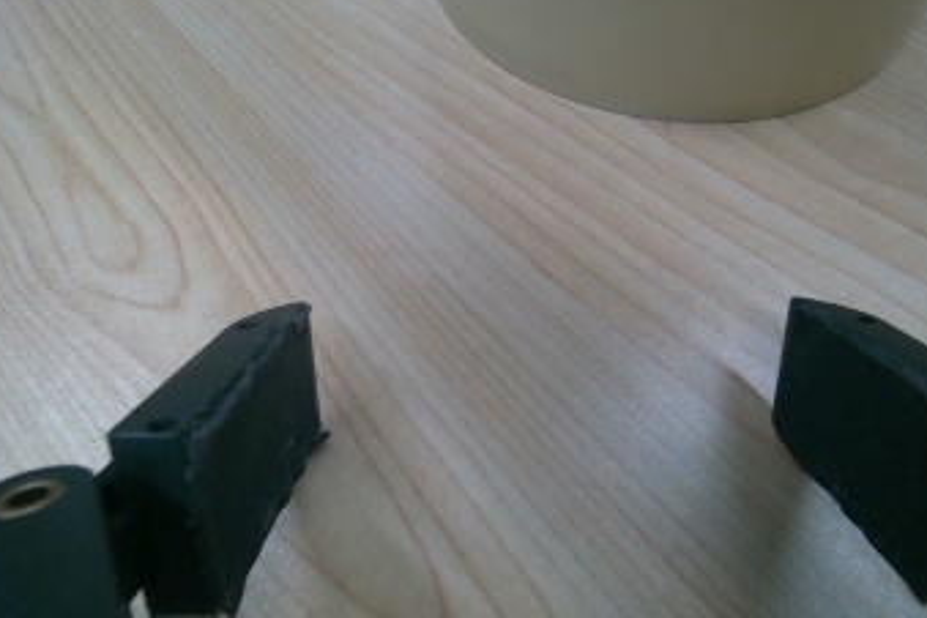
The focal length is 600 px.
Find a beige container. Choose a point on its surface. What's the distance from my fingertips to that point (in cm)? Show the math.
Where the fingertips would meet: at (543, 335), depth: about 11.2 cm
Beige container: at (665, 39), depth: about 11.7 cm
Ahead = object depth - fingertip depth = 11.7 - 11.2 = 0.5 cm
Right of the fingertips: about 2.5 cm
Down from the fingertips: about -5.8 cm
Straight-line distance = sqrt(ahead^2 + right^2 + down^2) = sqrt(0.5^2 + 2.5^2 + (-5.8)^2) = 6.3 cm
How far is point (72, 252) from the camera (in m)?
0.118
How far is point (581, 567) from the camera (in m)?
0.090
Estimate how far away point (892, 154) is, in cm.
13.0
